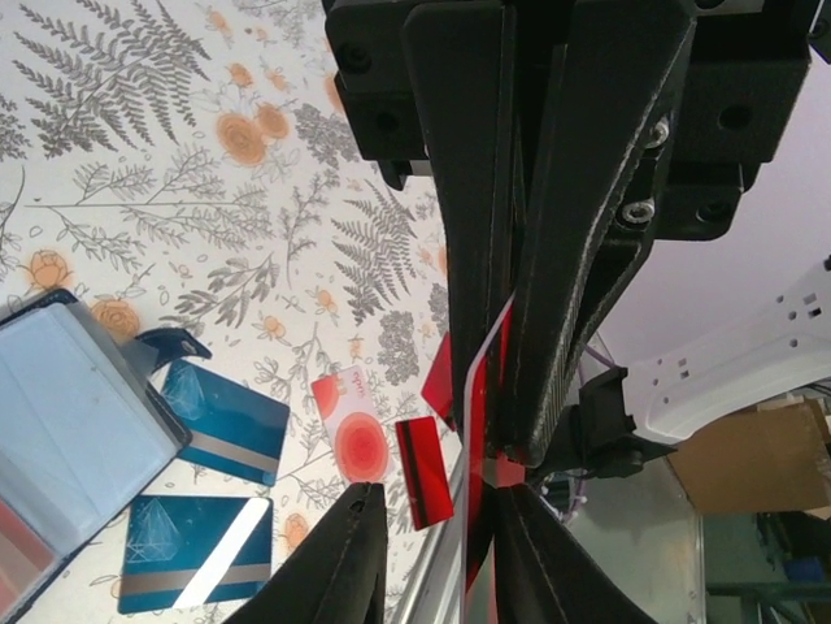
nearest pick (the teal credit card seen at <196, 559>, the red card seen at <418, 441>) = the teal credit card
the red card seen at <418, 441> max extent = 8.5 cm
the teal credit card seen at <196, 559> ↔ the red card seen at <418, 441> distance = 20.5 cm
